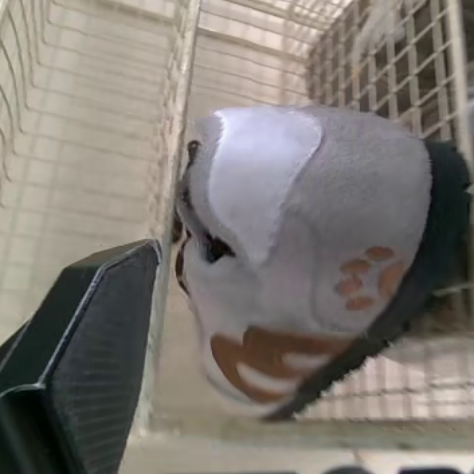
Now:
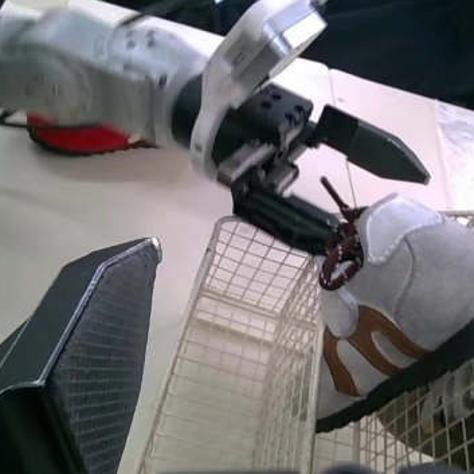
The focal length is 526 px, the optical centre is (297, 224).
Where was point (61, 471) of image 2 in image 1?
on the gripper
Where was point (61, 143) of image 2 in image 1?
out of view
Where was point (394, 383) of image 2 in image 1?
moved
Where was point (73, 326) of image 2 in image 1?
on the gripper
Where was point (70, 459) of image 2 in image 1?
on the gripper
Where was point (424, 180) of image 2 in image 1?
out of view
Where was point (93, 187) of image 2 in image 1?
out of view
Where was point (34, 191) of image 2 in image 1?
out of view
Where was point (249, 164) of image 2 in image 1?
out of view
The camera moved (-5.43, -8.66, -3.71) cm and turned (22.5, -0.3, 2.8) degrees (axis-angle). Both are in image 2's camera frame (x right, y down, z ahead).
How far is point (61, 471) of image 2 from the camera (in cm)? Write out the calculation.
Match in image 1: it moves with the camera, so can't triangulate
Estimated depth ≈ 6.6 cm
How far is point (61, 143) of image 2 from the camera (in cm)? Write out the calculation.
Match in image 1: out of view, so can't triangulate
Estimated depth ≈ 43.0 cm
